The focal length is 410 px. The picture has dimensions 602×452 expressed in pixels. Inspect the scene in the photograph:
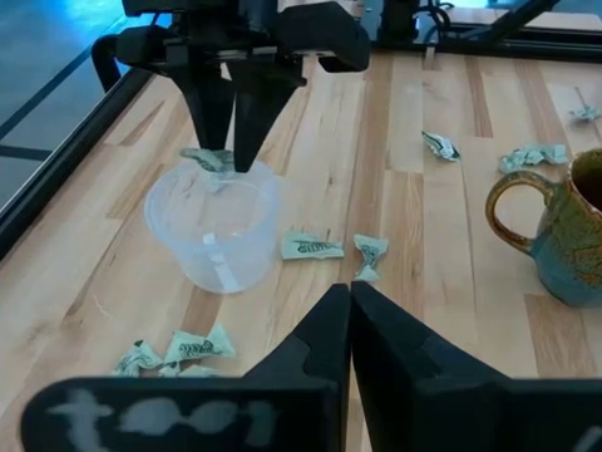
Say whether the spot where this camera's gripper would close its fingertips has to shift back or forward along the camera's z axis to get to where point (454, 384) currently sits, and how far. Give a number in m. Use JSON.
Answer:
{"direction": "back", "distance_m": 0.054}

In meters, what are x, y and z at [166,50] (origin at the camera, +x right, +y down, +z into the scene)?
(-0.097, -0.126, 0.297)

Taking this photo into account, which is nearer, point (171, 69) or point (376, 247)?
point (171, 69)

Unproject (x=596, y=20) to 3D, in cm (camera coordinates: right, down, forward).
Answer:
(51.5, -35.7, 68.4)

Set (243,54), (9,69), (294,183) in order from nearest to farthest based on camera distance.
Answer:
1. (243,54)
2. (294,183)
3. (9,69)

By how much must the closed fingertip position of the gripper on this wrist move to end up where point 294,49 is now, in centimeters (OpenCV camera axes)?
(-1.8, -12.4, 13.1)

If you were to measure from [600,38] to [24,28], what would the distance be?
333.0 cm

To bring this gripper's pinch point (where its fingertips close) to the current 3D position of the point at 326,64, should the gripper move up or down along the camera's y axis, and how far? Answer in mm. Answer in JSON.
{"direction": "up", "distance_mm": 134}

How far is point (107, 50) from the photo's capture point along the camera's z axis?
616mm

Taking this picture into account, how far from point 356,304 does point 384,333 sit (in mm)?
16

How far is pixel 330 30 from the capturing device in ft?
0.747

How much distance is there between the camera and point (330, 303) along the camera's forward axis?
9.0 centimetres

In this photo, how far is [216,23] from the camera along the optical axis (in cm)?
26.6

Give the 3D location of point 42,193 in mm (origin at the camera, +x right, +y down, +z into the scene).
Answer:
(-274, -34, 439)

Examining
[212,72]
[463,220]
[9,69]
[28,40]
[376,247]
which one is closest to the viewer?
[212,72]

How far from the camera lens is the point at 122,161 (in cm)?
48.7

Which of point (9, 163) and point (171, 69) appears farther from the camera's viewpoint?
point (9, 163)

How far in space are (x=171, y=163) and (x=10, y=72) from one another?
255.4cm

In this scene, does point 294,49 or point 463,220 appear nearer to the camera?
point 294,49

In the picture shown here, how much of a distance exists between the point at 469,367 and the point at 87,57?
2.920 m

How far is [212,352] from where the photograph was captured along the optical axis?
311 millimetres

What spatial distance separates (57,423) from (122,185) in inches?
18.29

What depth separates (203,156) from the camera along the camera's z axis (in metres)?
0.303

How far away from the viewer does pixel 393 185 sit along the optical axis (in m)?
0.443

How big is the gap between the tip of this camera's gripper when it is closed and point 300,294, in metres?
0.253

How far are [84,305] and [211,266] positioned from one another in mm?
133

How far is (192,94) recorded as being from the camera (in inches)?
11.48
